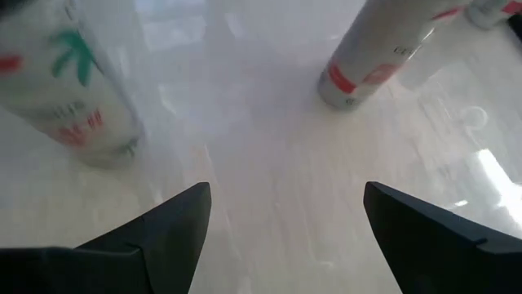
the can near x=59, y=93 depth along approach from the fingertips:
2.6 centimetres.
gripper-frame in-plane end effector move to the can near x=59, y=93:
Left 10.7 centimetres and up 3.6 centimetres.
